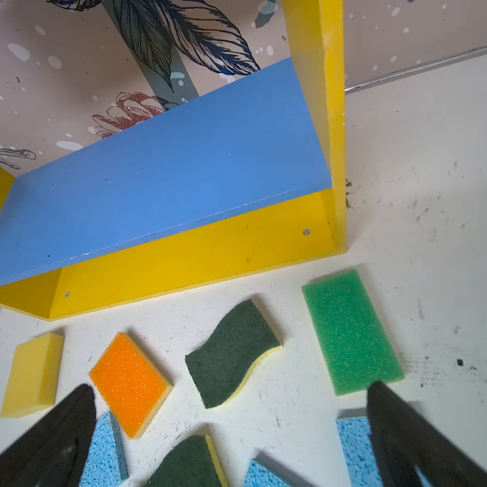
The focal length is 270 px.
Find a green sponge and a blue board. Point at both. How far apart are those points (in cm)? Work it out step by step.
Green sponge: at (357, 350), depth ~ 28.6 cm
Blue board: at (227, 156), depth ~ 30.6 cm
Offset across the image ~ 23.8 cm
Depth offset = 30.6 - 28.6 = 2.0 cm
Distance = sqrt(offset across the image**2 + depth offset**2) = sqrt(23.8**2 + 2.0**2) = 23.9 cm
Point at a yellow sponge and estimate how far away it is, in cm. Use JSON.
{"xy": [33, 382], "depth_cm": 40.5}
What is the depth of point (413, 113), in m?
0.418
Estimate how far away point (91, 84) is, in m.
0.557
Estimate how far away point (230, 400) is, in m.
0.318
